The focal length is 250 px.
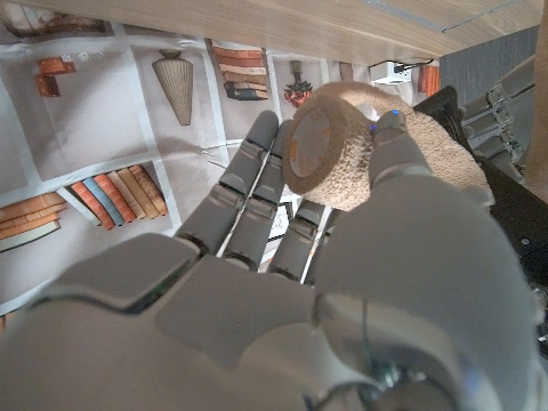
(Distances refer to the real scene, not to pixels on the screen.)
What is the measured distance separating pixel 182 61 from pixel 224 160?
0.206m

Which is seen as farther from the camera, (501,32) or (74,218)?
(501,32)

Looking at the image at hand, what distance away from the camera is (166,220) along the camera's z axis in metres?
0.568

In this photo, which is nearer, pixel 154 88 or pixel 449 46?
pixel 154 88

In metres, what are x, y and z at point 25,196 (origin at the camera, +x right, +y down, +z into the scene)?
(-0.411, -0.012, 0.472)

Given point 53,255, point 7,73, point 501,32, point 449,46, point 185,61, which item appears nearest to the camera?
point 7,73

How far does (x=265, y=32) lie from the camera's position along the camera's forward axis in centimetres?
56.6

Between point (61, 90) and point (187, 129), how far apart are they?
0.208 meters

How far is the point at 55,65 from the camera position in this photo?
476mm

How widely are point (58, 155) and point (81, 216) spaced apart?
0.350 ft

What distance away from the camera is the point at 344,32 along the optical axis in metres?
0.579

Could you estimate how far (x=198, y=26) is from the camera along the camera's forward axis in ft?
1.736

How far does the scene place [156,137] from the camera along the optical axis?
0.571 metres

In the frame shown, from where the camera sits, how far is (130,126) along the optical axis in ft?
1.784

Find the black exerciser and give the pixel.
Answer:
[524, 228]

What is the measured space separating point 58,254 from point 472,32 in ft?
3.366

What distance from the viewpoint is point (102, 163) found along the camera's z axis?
53.1 centimetres

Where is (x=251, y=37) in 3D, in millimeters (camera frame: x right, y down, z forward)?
(-46, -345, 585)
